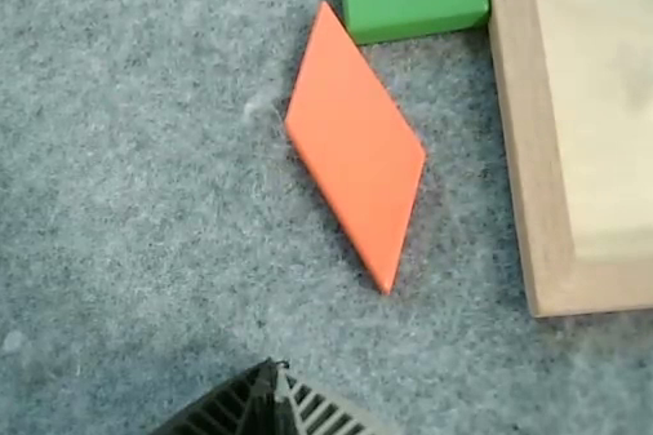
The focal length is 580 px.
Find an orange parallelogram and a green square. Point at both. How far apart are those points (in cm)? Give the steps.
Orange parallelogram: pixel (351, 136), depth ~ 13.7 cm
Green square: pixel (386, 7), depth ~ 14.3 cm
Difference in the image plane ~ 3.4 cm
Depth difference = 14.3 - 13.7 = 0.6 cm
Straight-line distance = sqrt(difference in the image plane**2 + depth difference**2) = sqrt(3.4**2 + 0.6**2) = 3.5 cm
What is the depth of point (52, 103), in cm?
16.2
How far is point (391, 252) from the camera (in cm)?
13.2
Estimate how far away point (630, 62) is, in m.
0.14
